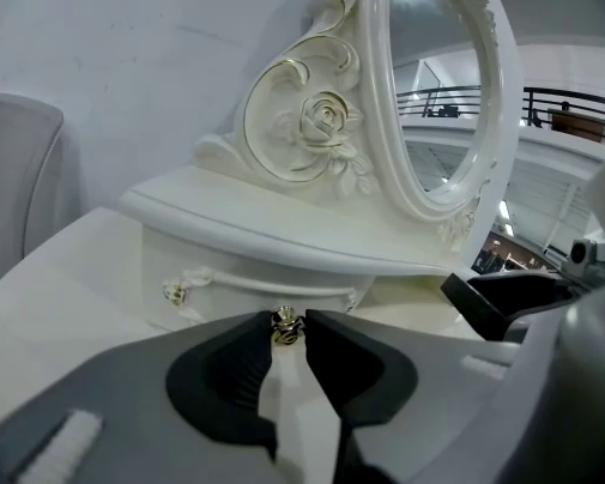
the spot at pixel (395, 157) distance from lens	226 millimeters
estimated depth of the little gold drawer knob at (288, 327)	107 millimeters
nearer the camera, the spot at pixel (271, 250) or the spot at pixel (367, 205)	the spot at pixel (271, 250)
